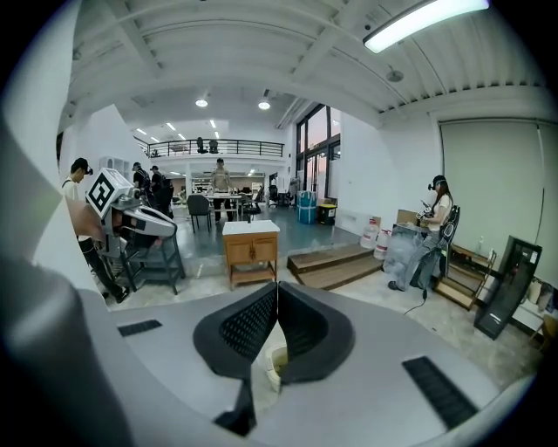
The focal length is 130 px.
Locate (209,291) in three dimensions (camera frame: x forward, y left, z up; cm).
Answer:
(138.5, 87.1, -85.5)

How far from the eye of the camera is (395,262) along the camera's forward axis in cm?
158.6

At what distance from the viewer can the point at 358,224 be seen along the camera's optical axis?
269.5 cm

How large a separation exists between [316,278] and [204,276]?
1.546 metres

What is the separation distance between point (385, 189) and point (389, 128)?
1238 mm

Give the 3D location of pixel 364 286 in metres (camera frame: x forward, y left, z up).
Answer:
(1.507, -1.127, -0.891)

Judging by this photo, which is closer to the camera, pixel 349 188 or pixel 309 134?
pixel 349 188

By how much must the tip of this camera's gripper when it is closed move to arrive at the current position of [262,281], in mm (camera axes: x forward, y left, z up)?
(1554, 239, -754)

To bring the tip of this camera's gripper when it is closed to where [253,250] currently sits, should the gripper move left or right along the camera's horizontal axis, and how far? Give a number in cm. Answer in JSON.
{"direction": "left", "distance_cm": 29.6}

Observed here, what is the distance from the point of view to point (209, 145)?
5.918 m

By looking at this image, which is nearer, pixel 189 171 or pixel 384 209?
pixel 384 209

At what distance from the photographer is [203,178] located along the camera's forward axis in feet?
20.946

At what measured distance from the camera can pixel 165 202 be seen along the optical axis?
202.4 cm

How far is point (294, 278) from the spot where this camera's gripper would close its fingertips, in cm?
180.9

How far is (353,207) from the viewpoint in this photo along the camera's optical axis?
9.699 ft

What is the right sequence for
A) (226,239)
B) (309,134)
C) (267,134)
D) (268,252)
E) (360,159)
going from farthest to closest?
(267,134)
(309,134)
(360,159)
(268,252)
(226,239)

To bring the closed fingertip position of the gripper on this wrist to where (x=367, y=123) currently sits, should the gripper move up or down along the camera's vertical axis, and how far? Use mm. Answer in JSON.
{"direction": "up", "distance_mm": 1964}

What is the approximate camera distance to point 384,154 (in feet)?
6.759

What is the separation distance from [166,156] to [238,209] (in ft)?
20.263

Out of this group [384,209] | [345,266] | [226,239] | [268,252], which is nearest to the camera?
[226,239]

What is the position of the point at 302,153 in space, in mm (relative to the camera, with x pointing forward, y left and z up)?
(5789, -972, 3176)

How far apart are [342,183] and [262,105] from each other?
17.233ft

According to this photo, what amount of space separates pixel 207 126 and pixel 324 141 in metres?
6.072

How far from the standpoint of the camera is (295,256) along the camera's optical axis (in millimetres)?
1979

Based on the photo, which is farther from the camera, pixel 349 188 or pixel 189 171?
pixel 189 171

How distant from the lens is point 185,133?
5586 mm

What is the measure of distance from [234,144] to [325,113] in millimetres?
4755
